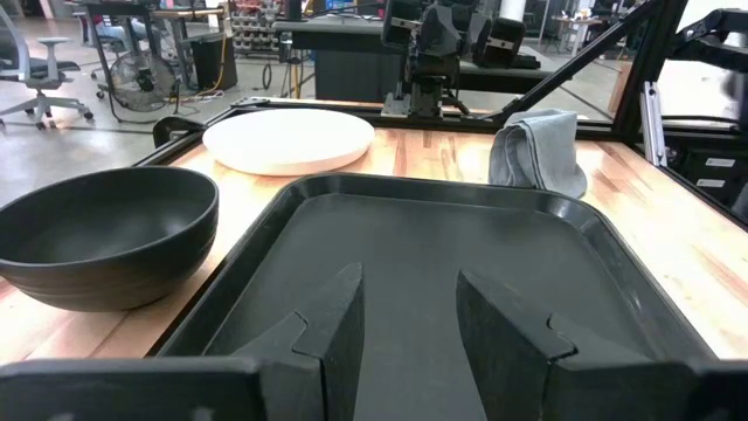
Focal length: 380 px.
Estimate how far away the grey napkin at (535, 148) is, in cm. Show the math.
Real size ≈ 10.6 cm
Opposite edges: (495, 142), (575, 155)
Size in pixels = sqrt((575 - 495)^2 + (155 - 142)^2) = 81 px
Depth = focal length * real size / size in pixels = 380 * 10.6 / 81 = 49.7 cm
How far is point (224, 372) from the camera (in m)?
0.035
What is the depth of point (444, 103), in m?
0.774
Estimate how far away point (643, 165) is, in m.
0.601
